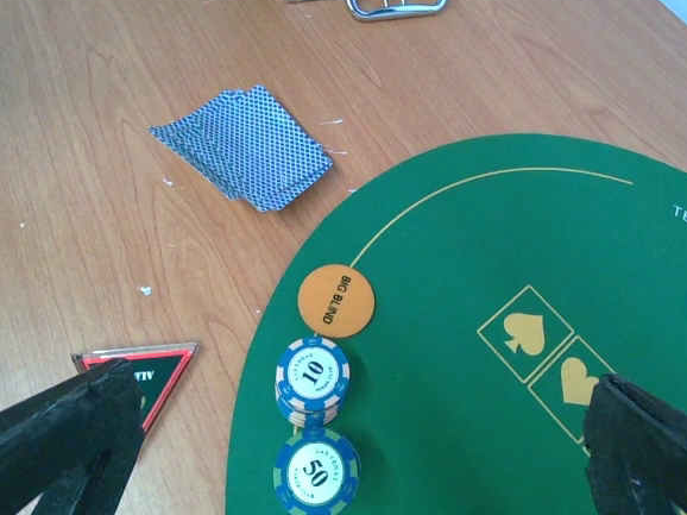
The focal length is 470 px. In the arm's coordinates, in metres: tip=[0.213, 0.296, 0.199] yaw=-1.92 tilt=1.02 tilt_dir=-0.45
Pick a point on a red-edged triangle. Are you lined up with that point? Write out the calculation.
Red-edged triangle: at (159, 366)
Going straight down, the gripper lands at: (320, 451)
Offset right in the image ~ -0.092 m
Offset up in the image ~ 0.046 m
Image right, in the arm's axes = (cos(yaw), sin(yaw)) = (cos(-1.92), sin(-1.92)) = (-0.342, -0.940)
Image up, in the arm's axes = (-sin(yaw), cos(yaw)) = (0.940, -0.342)
Move = offset right * image right + offset up * image up = -0.092 * (-0.342, -0.940) + 0.046 * (0.940, -0.342) = (0.075, 0.071) m
New position = tip + move = (0.213, 0.296) + (0.075, 0.071) = (0.288, 0.367) m
Length of the move = sqrt(0.075**2 + 0.071**2) = 0.103 m
Lined up (within 0.02 m)? 0.103 >= 0.02, so no
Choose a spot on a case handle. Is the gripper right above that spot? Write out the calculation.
Case handle: at (404, 10)
Going straight down, the gripper lands at: (320, 451)
Offset right in the image ~ 0.065 m
Offset up in the image ~ 0.385 m
Image right, in the arm's axes = (cos(yaw), sin(yaw)) = (cos(-1.92), sin(-1.92)) = (-0.342, -0.940)
Image up, in the arm's axes = (-sin(yaw), cos(yaw)) = (0.940, -0.342)
Move = offset right * image right + offset up * image up = 0.065 * (-0.342, -0.940) + 0.385 * (0.940, -0.342) = (0.340, -0.193) m
New position = tip + move = (0.213, 0.296) + (0.340, -0.193) = (0.553, 0.103) m
Length of the move = sqrt(0.340**2 + (-0.193)**2) = 0.391 m
Lined up (within 0.02 m)? 0.391 >= 0.02, so no
